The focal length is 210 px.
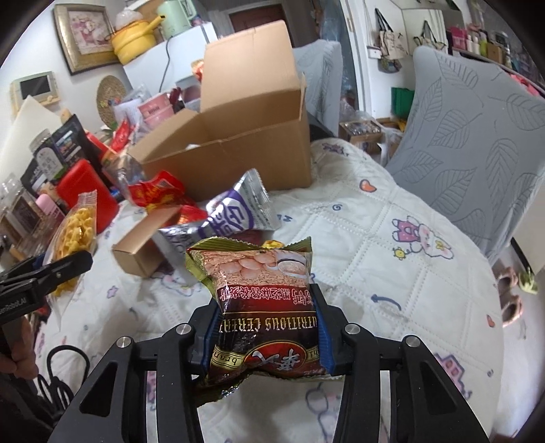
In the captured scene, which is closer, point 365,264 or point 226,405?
point 226,405

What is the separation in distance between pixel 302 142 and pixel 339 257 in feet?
0.422

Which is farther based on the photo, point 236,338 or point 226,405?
point 226,405

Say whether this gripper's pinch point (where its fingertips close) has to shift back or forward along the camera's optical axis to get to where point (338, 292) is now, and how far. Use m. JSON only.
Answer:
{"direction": "forward", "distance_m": 0.029}

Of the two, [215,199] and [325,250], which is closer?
[325,250]

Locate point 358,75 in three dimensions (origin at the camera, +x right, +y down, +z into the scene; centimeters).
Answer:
(80.0, -139.5, 134.8)

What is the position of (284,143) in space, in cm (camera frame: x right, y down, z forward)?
(1.8, -9.7, 21.3)

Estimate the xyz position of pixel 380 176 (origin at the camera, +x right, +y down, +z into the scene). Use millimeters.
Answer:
(149, -75, 244)

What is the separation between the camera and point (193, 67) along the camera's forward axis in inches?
15.80

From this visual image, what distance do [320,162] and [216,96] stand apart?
30.1cm

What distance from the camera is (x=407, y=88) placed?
134.3 centimetres

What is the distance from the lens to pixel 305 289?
3.83 inches

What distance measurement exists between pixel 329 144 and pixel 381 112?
6.348 feet

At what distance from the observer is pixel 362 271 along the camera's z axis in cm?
16.5

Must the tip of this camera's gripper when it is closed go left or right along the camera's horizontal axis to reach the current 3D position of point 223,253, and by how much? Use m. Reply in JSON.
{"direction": "left", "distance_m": 0.024}

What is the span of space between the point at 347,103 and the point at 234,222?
2.127m

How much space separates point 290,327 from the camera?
8.1cm

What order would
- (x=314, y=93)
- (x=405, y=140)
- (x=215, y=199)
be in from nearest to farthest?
(x=215, y=199)
(x=405, y=140)
(x=314, y=93)

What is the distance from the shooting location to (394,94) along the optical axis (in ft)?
4.583

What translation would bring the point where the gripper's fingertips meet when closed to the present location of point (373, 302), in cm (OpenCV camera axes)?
(8.2, 1.8, 1.5)

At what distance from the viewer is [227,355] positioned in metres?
0.072

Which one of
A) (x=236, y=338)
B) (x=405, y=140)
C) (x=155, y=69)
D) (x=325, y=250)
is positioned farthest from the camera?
(x=155, y=69)

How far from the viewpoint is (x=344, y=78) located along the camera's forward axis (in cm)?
149.1

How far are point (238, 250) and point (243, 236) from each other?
0.089 m

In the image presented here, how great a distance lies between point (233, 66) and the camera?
372 mm

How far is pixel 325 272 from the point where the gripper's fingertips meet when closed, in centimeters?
6.6

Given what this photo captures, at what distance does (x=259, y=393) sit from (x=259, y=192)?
17.7cm
